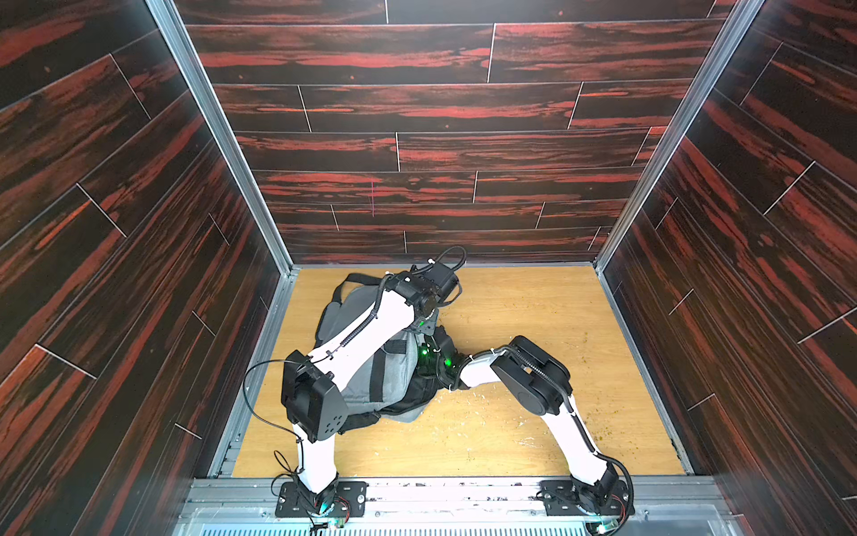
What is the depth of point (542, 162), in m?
0.937
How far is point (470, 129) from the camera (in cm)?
85.9
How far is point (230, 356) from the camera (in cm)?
93.2
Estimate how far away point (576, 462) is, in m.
0.637
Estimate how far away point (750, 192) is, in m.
0.679
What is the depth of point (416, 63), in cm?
74.2
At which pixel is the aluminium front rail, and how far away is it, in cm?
(456, 507), 73.9 cm
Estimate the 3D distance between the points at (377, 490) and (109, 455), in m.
0.519
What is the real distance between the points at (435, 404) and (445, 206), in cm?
59.9
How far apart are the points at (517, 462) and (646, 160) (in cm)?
90.8
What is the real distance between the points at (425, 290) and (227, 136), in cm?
72.7
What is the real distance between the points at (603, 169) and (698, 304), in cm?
44.6
